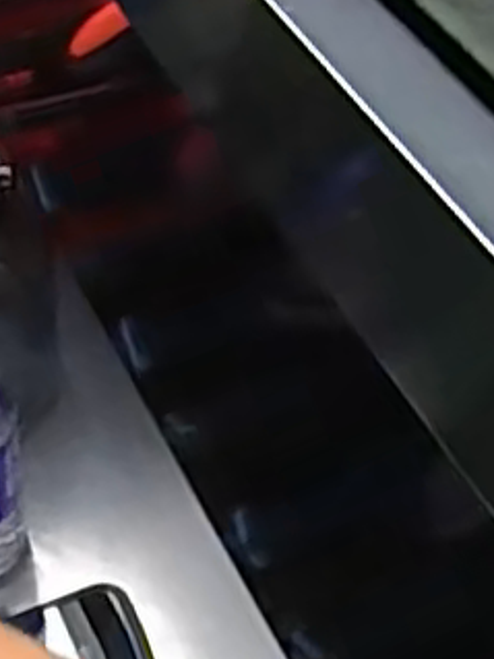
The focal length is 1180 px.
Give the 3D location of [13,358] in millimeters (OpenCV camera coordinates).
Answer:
(-159, 19, 808)

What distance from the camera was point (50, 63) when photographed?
1.172m

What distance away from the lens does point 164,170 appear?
108.6cm

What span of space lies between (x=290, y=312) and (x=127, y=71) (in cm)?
39.5

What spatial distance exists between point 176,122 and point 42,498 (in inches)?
18.16

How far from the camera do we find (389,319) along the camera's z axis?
2.294 feet

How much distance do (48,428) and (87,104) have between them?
0.437 m

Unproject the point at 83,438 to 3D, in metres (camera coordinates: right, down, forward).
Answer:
(-0.110, 0.073, 0.809)

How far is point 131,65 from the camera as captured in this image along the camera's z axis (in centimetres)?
113.8

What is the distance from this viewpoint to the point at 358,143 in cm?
66.2

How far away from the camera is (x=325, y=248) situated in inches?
27.72

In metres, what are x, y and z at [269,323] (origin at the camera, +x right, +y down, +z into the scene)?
(0.017, -0.005, 0.868)

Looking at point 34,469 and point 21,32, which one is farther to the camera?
point 21,32

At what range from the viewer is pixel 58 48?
3.824 ft

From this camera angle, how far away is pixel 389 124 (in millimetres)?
381

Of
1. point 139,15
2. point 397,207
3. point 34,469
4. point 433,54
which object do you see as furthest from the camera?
point 139,15

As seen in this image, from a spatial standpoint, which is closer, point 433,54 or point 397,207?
point 433,54

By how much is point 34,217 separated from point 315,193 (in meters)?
0.228

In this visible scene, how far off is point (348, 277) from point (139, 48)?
52.3 centimetres

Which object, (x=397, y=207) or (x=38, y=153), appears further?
(x=38, y=153)

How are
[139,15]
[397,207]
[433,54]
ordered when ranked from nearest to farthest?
[433,54]
[397,207]
[139,15]

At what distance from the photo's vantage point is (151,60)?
1133 mm

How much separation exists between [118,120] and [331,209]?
0.499 metres
